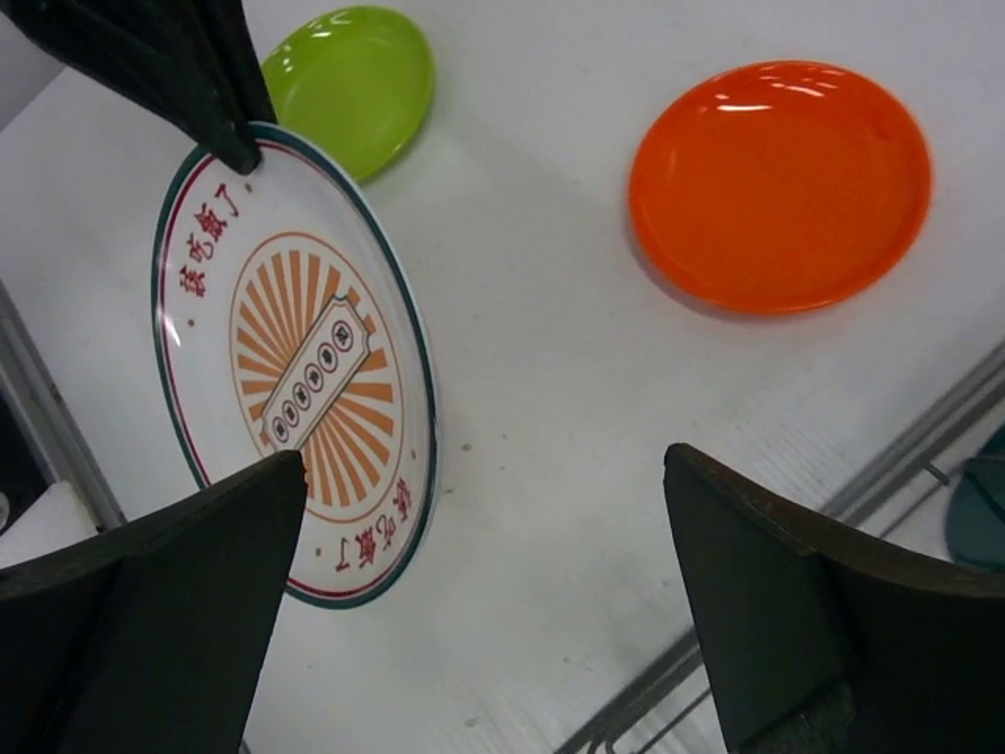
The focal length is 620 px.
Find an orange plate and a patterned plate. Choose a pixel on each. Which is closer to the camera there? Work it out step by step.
Orange plate: pixel (779, 192), depth ≈ 33.4 cm
Patterned plate: pixel (291, 336), depth ≈ 23.3 cm
Depths: 23.3 < 33.4
Closer to the camera: patterned plate
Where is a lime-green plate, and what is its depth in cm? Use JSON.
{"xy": [350, 77], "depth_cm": 44.2}
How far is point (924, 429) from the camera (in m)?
0.292
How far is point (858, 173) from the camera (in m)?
0.324
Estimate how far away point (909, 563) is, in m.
0.077
